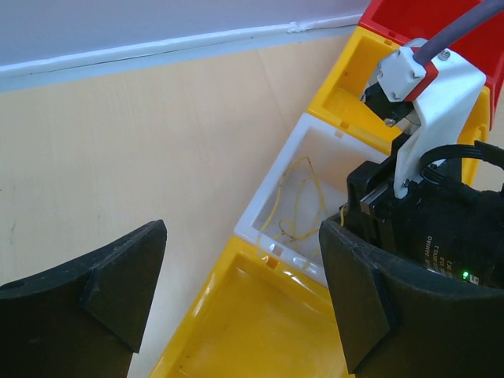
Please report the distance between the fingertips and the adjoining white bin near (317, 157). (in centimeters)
Estimated at 17.3 cm.

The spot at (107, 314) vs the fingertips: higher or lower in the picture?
In the picture, the spot at (107, 314) appears lower than the fingertips.

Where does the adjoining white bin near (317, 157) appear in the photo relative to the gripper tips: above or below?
The adjoining white bin near (317, 157) appears above the gripper tips in the photo.

